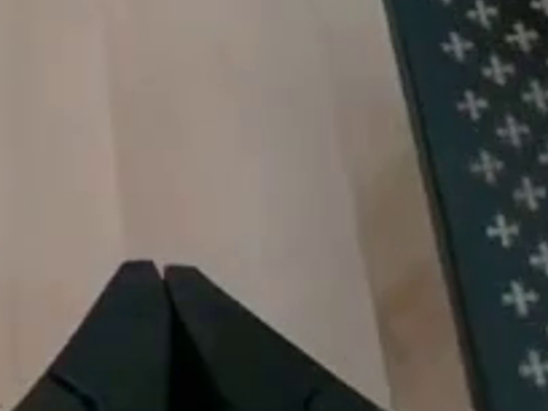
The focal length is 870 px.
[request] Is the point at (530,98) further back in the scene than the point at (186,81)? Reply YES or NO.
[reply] NO.
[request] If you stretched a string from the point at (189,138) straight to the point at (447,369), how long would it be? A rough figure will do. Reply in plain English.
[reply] As the crow flies, the point at (189,138) to the point at (447,369) is 134 millimeters.
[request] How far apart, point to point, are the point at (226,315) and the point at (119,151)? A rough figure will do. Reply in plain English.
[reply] Going straight from the point at (226,315) to the point at (119,151) covers 285 millimeters.
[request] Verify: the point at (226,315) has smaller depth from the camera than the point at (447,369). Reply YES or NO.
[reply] YES.
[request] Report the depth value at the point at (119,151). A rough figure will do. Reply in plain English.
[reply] The camera's distance to the point at (119,151) comes out to 367 millimeters.
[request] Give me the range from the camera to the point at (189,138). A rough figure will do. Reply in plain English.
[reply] The camera sees the point at (189,138) at a depth of 369 millimeters.
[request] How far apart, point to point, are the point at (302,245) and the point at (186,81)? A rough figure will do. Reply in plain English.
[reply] The distance from the point at (302,245) to the point at (186,81) is 85 millimeters.
